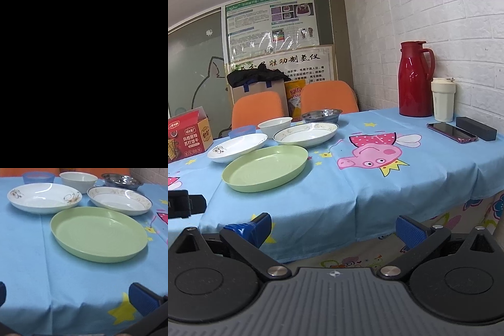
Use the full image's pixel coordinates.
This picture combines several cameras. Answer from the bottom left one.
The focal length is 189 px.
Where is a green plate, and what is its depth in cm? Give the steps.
Pixel: (99, 236)
Opposite edges: (50, 226), (147, 243)
Span in pixels = √((147 − 50)² + (243 − 226)²) = 98 px
Physical span ≈ 17.7 cm
Depth = focal length × physical span ÷ span in pixels = 189 × 17.7 ÷ 98 = 34.1 cm
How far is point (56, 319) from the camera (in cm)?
21.6
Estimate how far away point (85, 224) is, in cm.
38.7
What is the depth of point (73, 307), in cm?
21.5
